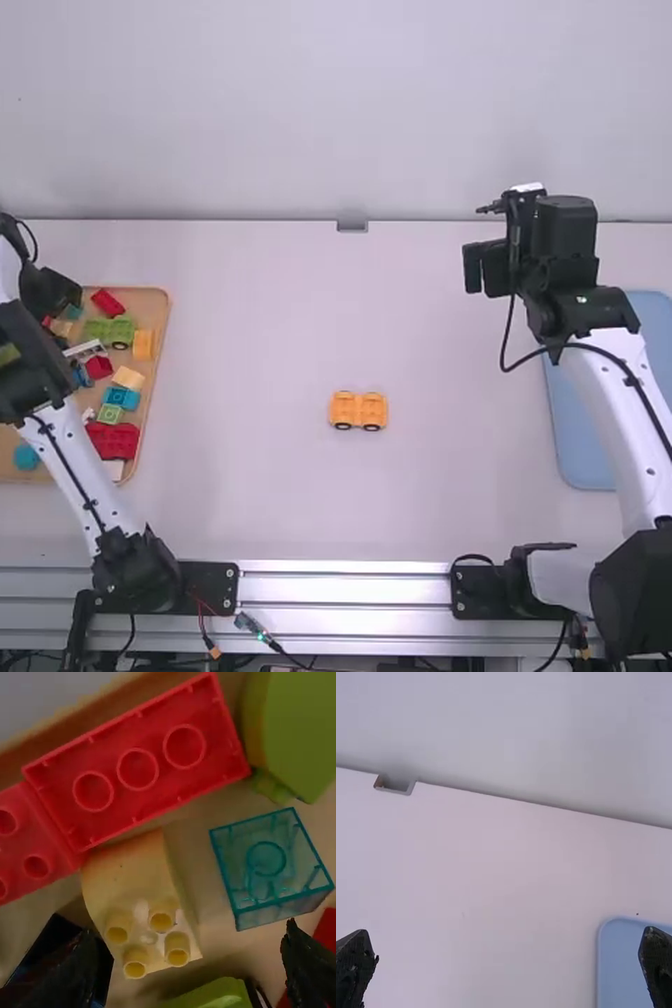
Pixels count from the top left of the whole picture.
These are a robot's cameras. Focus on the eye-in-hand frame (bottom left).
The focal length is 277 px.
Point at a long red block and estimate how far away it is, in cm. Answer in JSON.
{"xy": [138, 767], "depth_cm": 8.9}
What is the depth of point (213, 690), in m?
0.083
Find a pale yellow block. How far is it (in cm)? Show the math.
Location: (140, 898)
Opposite edges: (117, 846), (157, 970)
Size in the image = √((157 − 117)² + (970 − 846)²) = 130 px
Real size ≈ 5.0 cm
Depth = focal length × real size / size in the image = 277 × 5.0 / 130 = 10.7 cm
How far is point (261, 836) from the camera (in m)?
0.101
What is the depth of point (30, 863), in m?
0.090
